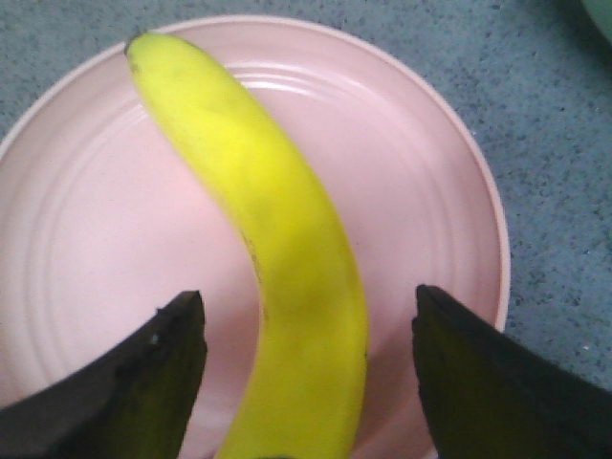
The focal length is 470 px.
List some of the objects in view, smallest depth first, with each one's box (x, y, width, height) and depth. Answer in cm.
1. yellow banana: [126, 33, 241, 426]; 14.0 cm
2. pink plate: [0, 16, 510, 443]; 19.8 cm

